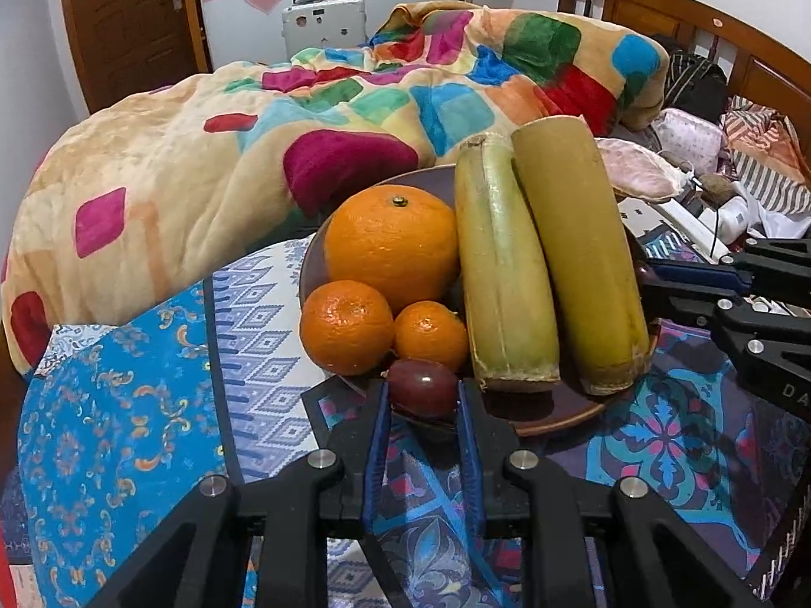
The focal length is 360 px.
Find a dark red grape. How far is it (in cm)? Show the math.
Position in the image: (422, 386)
Opposite edges: (419, 419), (423, 360)
Apparent span = sqrt((423 - 419)^2 + (419 - 360)^2) = 59 px
True span ≈ 2.0 cm
Depth = focal length * true span / apparent span = 360 * 2.0 / 59 = 12.2 cm
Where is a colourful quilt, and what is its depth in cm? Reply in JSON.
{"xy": [248, 142], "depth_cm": 36.2}
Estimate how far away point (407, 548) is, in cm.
11.4
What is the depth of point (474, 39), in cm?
60.6
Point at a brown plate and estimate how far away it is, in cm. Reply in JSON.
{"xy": [550, 420], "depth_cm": 12.8}
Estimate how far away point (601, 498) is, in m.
0.064
